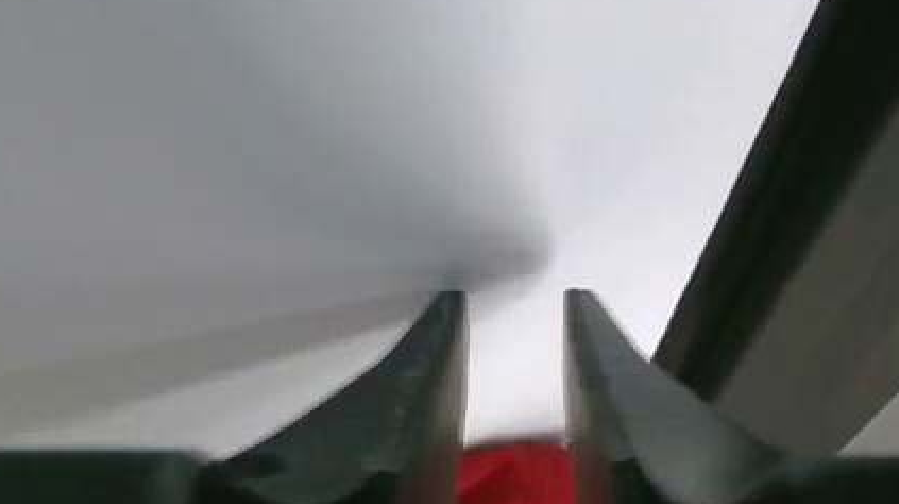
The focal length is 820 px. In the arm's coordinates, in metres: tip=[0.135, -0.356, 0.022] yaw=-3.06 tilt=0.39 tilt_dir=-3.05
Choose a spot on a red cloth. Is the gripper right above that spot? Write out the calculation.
Red cloth: at (517, 498)
Spot straight below the gripper: (492, 261)
Error right in the image ≈ -0.003 m
Error up in the image ≈ -0.075 m
Image right, in the arm's axes = (cos(yaw), sin(yaw)) = (cos(-3.06), sin(-3.06)) = (-0.997, -0.082)
Image up, in the arm's axes = (-sin(yaw), cos(yaw)) = (0.082, -0.997)
Move = error right · image right + error up · image up = -0.003 · (-0.997, -0.082) + (-0.075) · (0.082, -0.997) = (-0.003, 0.075) m
New position = tip + move = (0.135, -0.356) + (-0.003, 0.075) = (0.132, -0.281) m
Length of the move = √((-0.003)² + 0.075²) = 0.075 m
Lined up (within 0.02 m)? 0.075 ≥ 0.02, so no
